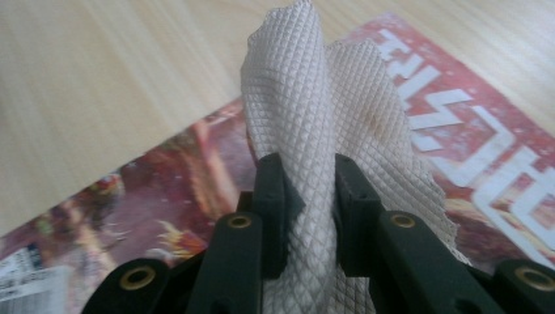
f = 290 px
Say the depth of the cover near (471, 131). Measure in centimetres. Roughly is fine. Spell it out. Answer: thirteen centimetres
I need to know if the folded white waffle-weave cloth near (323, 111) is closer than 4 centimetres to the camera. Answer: no
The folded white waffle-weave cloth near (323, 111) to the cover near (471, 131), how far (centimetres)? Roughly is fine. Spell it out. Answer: eight centimetres
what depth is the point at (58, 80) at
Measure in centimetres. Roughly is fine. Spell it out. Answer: fourteen centimetres
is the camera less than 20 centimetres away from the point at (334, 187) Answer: yes
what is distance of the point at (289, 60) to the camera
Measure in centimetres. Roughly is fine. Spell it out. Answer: nine centimetres
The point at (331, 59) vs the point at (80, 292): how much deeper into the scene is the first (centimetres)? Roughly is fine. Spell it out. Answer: three centimetres
